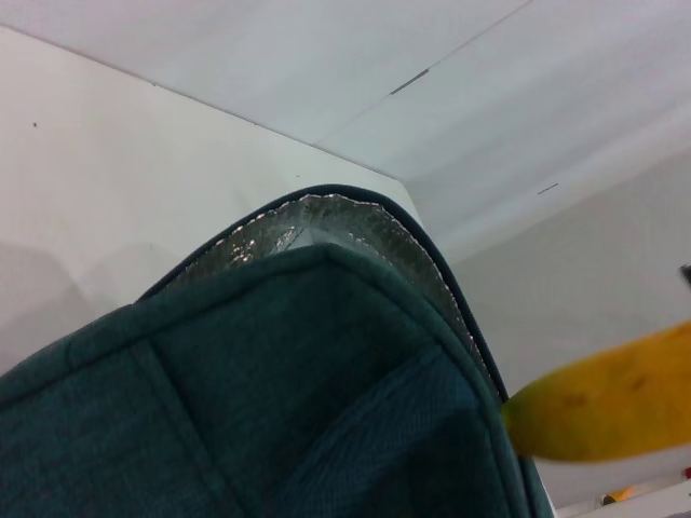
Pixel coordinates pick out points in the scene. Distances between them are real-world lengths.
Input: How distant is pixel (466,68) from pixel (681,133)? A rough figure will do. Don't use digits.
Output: Three feet.
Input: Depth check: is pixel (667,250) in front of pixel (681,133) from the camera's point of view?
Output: No.
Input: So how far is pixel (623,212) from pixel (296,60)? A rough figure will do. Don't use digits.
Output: Four feet.
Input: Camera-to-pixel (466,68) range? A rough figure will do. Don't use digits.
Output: Two feet.
